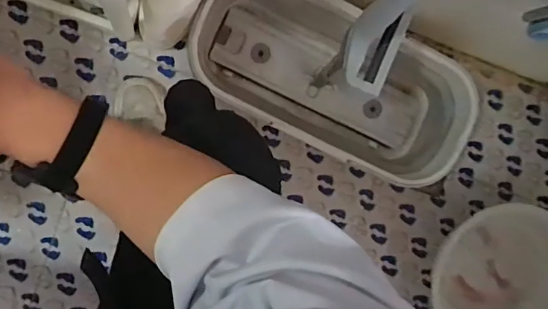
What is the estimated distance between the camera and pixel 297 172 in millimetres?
1052

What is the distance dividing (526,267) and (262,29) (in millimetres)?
745

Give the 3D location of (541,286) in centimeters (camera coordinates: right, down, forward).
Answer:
(55.4, 27.7, 109.5)

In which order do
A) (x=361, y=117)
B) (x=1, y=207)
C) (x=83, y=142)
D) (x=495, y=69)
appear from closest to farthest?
1. (x=83, y=142)
2. (x=1, y=207)
3. (x=361, y=117)
4. (x=495, y=69)

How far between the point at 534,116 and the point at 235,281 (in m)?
1.049

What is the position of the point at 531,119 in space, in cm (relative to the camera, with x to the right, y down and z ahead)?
(58.6, -8.0, 120.5)

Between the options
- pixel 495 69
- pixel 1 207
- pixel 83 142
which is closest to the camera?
pixel 83 142

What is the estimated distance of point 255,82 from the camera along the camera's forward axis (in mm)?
1009

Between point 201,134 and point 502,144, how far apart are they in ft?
2.662

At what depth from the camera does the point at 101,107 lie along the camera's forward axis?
39.8 cm

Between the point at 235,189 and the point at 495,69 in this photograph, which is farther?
the point at 495,69

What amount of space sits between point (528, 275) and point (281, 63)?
2.239ft

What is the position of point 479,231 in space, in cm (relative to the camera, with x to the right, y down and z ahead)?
(43.3, 16.4, 110.2)

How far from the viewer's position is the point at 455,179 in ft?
3.764

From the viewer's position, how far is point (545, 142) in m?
1.210

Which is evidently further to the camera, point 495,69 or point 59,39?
point 495,69

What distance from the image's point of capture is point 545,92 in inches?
47.90

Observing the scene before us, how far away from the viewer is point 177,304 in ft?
1.263

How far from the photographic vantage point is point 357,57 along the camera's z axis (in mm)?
698

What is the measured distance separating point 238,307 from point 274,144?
2.281 feet

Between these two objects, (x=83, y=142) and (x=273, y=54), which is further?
(x=273, y=54)

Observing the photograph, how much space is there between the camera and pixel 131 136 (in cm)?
38.9

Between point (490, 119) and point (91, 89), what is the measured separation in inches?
34.95
